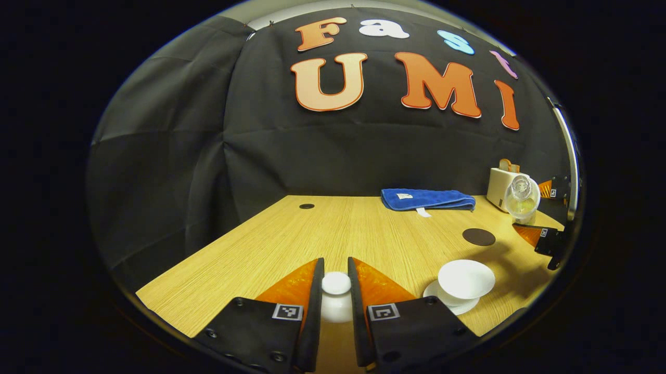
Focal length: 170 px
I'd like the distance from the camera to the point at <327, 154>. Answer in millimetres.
674
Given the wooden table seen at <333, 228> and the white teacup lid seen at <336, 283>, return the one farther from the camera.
wooden table
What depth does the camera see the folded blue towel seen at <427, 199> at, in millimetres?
571
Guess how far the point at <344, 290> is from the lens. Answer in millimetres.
98
